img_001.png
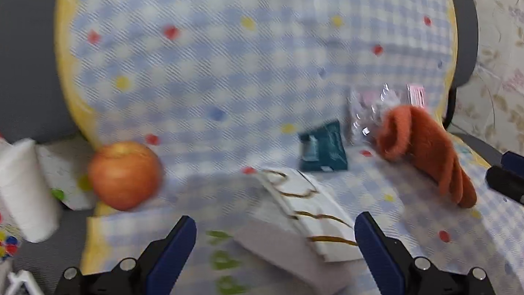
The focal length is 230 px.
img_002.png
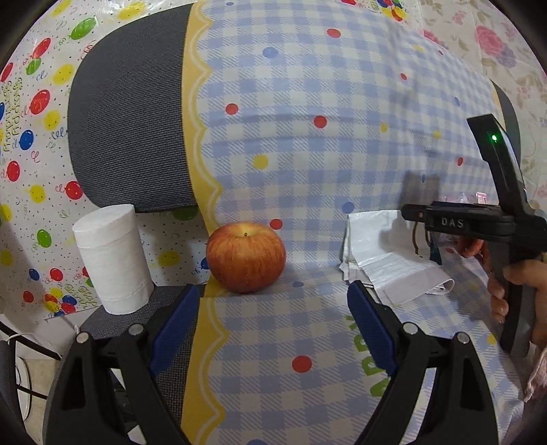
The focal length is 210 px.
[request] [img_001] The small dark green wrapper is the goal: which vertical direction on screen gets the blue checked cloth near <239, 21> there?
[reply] down
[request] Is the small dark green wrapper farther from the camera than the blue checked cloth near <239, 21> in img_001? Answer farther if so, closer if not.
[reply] farther
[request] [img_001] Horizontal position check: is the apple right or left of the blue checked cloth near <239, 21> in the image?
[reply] left
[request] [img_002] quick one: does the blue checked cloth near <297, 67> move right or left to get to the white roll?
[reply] left
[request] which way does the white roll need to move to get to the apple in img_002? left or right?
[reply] right
